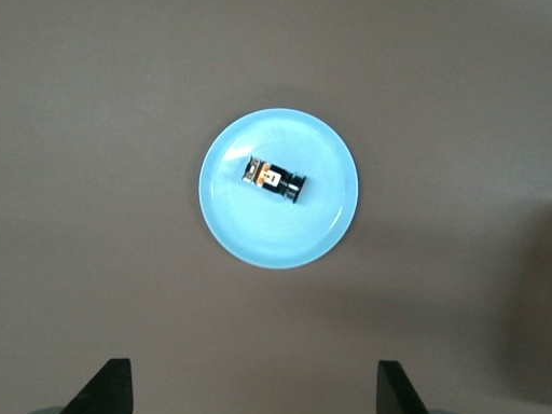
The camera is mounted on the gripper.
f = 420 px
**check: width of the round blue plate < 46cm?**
Yes.

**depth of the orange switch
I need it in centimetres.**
47

